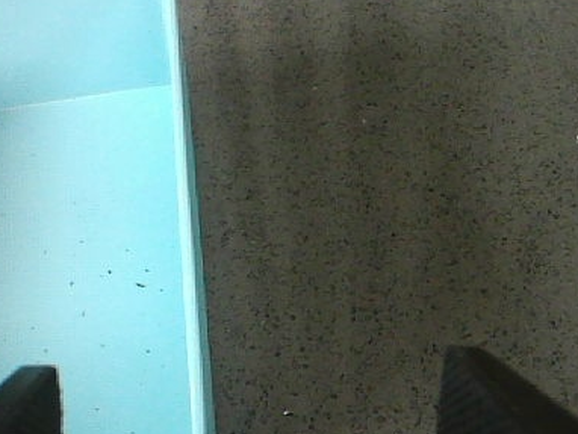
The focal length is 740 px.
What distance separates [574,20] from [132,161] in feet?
1.00

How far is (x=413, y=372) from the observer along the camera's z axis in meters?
0.35

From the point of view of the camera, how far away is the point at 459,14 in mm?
519

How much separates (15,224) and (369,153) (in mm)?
212

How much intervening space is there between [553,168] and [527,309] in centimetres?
9.7

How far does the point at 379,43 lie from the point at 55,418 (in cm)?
43.8

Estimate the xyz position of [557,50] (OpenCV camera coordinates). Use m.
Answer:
(0.172, -0.107, 0.484)

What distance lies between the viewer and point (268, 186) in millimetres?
434

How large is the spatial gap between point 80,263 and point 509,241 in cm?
23.1

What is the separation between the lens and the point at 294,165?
1.452 feet

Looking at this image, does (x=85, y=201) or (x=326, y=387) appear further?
(x=85, y=201)

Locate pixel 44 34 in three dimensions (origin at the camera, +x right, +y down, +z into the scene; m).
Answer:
(-0.152, -0.114, 0.458)

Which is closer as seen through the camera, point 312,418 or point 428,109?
point 312,418

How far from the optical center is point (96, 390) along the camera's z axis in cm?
35.6

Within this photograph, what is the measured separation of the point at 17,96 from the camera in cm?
49.1

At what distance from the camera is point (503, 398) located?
94 millimetres

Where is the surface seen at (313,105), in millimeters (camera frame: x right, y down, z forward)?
(16, -72, 475)

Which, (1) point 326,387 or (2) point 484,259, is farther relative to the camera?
(2) point 484,259

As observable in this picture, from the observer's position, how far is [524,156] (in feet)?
1.41

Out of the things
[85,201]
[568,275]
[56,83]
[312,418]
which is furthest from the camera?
[56,83]

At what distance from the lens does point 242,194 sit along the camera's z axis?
43.2 cm

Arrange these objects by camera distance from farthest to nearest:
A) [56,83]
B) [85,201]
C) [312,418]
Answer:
1. [56,83]
2. [85,201]
3. [312,418]

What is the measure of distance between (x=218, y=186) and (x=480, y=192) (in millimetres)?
150
